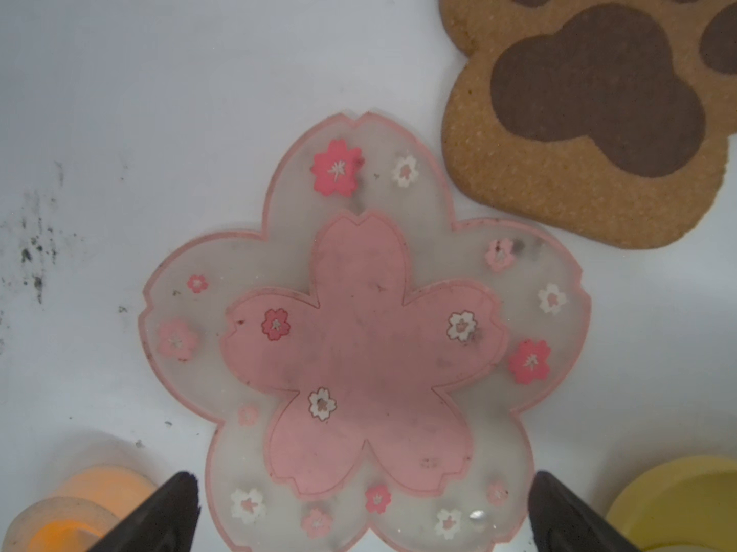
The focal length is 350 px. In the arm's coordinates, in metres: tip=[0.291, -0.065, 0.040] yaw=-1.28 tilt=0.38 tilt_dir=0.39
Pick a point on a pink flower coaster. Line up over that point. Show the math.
Pink flower coaster: pixel (360, 345)
Where the gripper would land: (363, 437)
Error right in the picture: about -0.001 m
Error up in the picture: about 0.033 m
Picture right, in the arm's axes = (cos(yaw), sin(yaw)) = (cos(-1.28), sin(-1.28)) = (0.287, -0.958)
Picture up, in the arm's axes = (-sin(yaw), cos(yaw)) = (0.958, 0.287)
Move = error right * picture right + error up * picture up = -0.001 * (0.287, -0.958) + 0.033 * (0.958, 0.287) = (0.031, 0.010) m
Goal = tip + move = (0.291, -0.065) + (0.031, 0.010) = (0.322, -0.055) m
Length of the move = sqrt(0.031^2 + 0.010^2) = 0.033 m
Lined up before the move (within 0.02 m)? 0.033 >= 0.02, so no
